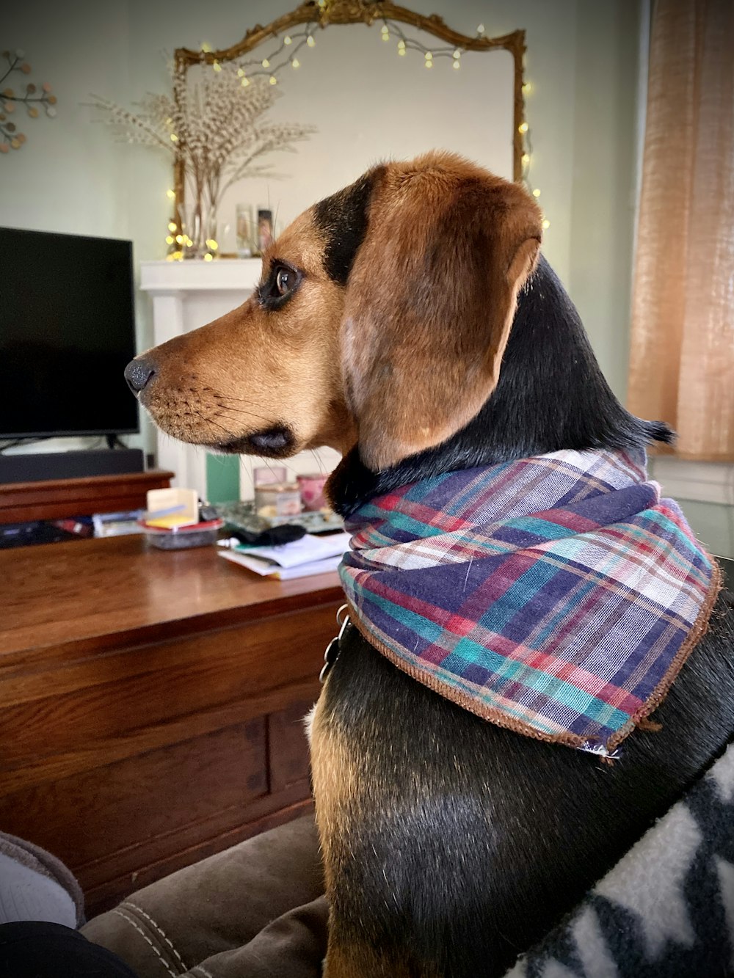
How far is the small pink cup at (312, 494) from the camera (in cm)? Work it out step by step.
Edges: (312, 474), (312, 511)
Real span ~ 12.5 cm
Span in pixels = 511 - 474 = 37 px
Focal length ~ 670 px
Distance = focal length * real span / span in pixels = 670 * 12.5 / 37 = 226.4 cm
